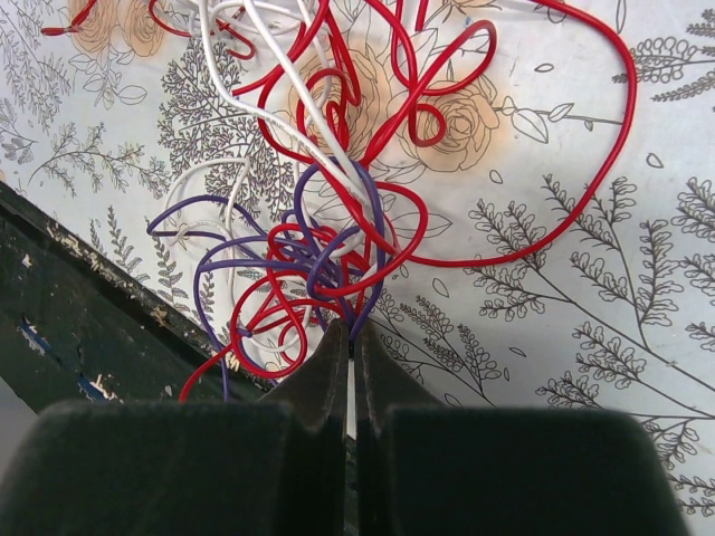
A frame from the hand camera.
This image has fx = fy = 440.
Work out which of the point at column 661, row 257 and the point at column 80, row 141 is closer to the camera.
The point at column 661, row 257
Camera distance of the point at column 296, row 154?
15.3 cm
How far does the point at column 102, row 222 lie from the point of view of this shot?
22.5 cm
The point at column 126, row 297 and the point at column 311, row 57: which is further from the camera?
The point at column 126, row 297
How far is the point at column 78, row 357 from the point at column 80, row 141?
12.9 cm
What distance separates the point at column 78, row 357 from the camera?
26.4 cm
